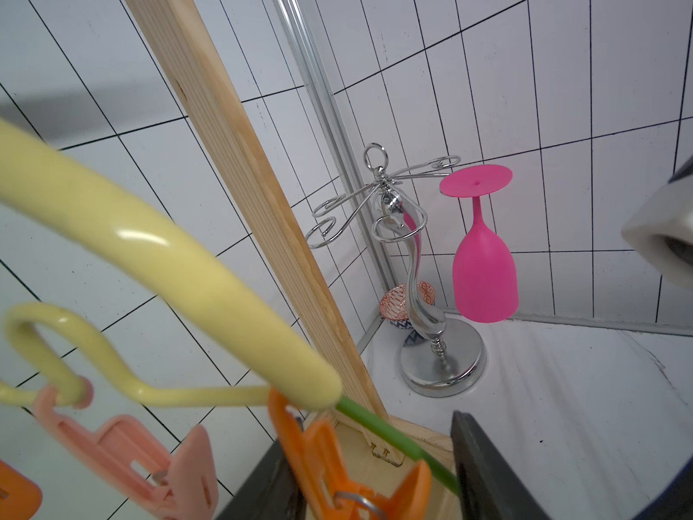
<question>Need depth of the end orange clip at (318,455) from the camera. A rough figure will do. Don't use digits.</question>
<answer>Seven centimetres.</answer>
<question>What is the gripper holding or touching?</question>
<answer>An orange clip is between the gripper's fingers.</answer>
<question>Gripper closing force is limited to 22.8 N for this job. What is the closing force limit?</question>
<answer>22.8 N</answer>
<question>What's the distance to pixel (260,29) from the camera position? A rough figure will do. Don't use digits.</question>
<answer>Forty-six centimetres.</answer>
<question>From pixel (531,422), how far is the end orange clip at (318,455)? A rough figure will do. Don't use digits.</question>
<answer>Thirty-eight centimetres.</answer>
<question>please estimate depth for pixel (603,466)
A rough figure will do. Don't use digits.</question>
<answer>Twenty-eight centimetres.</answer>
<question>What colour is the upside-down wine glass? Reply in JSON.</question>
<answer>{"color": "pink"}</answer>
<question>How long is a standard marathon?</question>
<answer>A standard marathon is about 42.2 kilometres long.</answer>
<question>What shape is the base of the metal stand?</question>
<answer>The base of the metal stand is a round disc.</answer>
